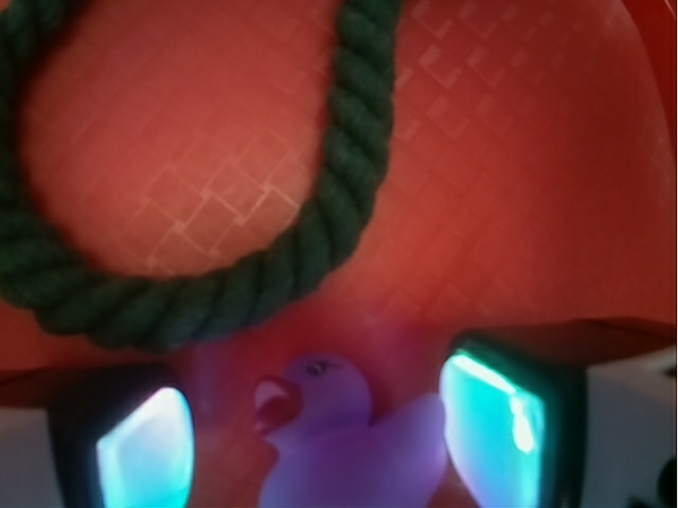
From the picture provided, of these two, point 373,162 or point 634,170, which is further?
point 634,170

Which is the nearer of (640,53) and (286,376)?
(286,376)

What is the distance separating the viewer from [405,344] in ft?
0.241

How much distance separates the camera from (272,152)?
2.69 inches

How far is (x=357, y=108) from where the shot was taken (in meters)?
0.061

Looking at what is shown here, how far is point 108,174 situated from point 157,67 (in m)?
0.022

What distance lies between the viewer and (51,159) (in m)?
0.061

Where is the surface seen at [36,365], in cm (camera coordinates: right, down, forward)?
(-5.3, 2.0, 6.0)

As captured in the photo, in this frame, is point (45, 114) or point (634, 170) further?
point (634, 170)

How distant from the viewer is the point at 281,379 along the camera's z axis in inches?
2.65

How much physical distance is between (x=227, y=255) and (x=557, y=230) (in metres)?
0.076

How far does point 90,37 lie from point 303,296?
0.213 feet

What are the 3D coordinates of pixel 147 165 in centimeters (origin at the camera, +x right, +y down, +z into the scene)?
(-3.3, -1.8, 6.4)

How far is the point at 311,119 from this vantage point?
2.74 inches

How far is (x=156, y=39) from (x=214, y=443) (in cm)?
7.9

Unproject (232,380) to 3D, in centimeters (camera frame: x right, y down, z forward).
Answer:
(-1.7, 2.4, 6.7)

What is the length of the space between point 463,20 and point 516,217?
0.047 metres

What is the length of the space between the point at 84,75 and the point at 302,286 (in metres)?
0.057

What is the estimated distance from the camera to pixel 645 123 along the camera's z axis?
8.7cm

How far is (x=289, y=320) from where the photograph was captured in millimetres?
69

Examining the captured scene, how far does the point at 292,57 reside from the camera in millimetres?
69
